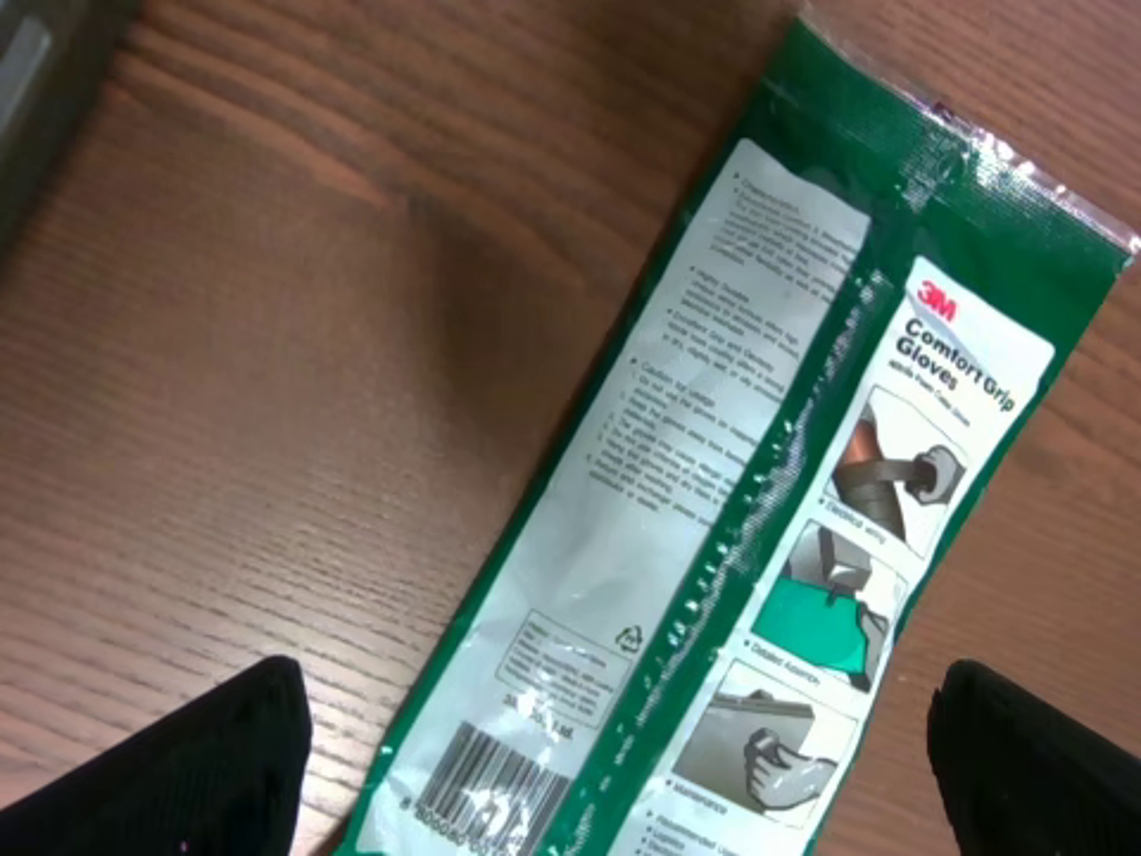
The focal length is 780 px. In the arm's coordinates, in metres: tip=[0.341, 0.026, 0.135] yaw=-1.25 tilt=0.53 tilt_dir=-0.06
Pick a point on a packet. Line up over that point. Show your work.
Packet: pixel (880, 277)
Going straight down, the gripper lands at: (514, 557)
Offset right in the picture ~ 0.113 m
Offset up in the picture ~ 0.088 m
Picture right, in the arm's axes = (cos(yaw), sin(yaw)) = (cos(-1.25), sin(-1.25)) = (0.315, -0.949)
Picture up, in the arm's axes = (-sin(yaw), cos(yaw)) = (0.949, 0.315)
Move = offset right * picture right + offset up * picture up = 0.113 * (0.315, -0.949) + 0.088 * (0.949, 0.315) = (0.119, -0.080) m
Target = tip + move = (0.341, 0.026) + (0.119, -0.080) = (0.460, -0.054) m
Distance to move = sqrt(0.119**2 + (-0.080)**2) = 0.143 m
Lined up to begin with (within 0.02 m)? 0.143 >= 0.02, so no
